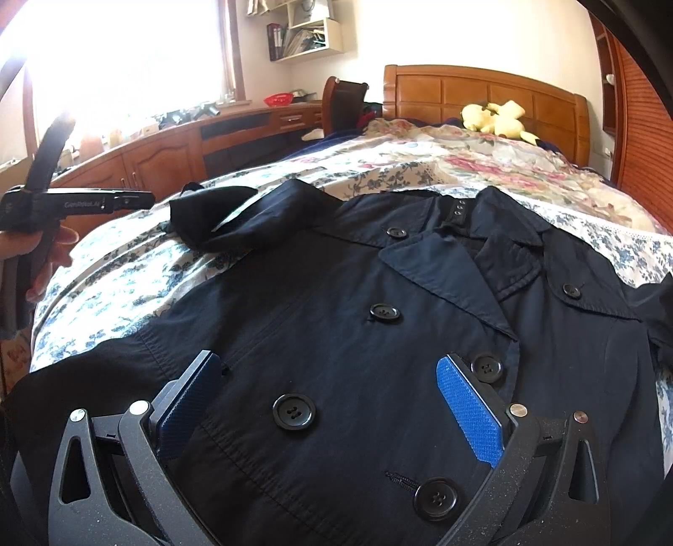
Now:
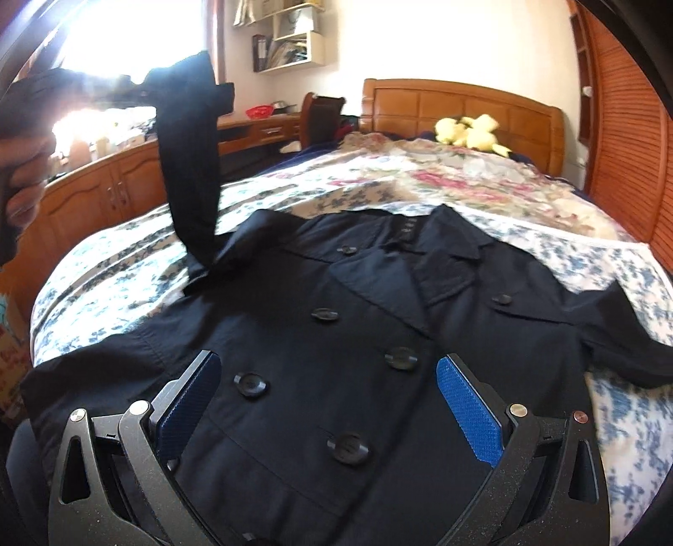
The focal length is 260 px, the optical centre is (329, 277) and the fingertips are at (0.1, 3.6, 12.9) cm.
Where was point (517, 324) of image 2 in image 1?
[590, 321]
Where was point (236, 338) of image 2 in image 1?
[267, 344]
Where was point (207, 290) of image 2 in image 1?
[228, 280]
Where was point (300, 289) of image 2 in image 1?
[346, 279]
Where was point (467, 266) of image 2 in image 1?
[531, 254]
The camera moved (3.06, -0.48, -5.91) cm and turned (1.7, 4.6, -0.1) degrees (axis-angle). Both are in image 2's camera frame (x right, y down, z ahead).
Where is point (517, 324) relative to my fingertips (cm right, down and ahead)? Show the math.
Match in image 1: (590, 321)
Lens distortion: too large to triangulate
Depth ~ 22.0 cm
Right of the camera ~ 20.2 cm
Down from the camera ~ 5.0 cm
From the fingertips = (right, down, depth) - fingertips = (20.2, 5.0, 22.0) - (0.1, 3.6, 12.9) = (20.1, 1.4, 9.1) cm
Between the fingers? no
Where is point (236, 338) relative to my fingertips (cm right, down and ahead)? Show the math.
Match in image 1: (267, 344)
Lens distortion: too large to triangulate
Depth ~ 22.6 cm
Right of the camera ~ -8.6 cm
Down from the camera ~ 5.7 cm
From the fingertips = (right, down, depth) - fingertips = (-8.6, 5.7, 22.6) - (0.1, 3.6, 12.9) = (-8.7, 2.1, 9.7) cm
Between the fingers? no
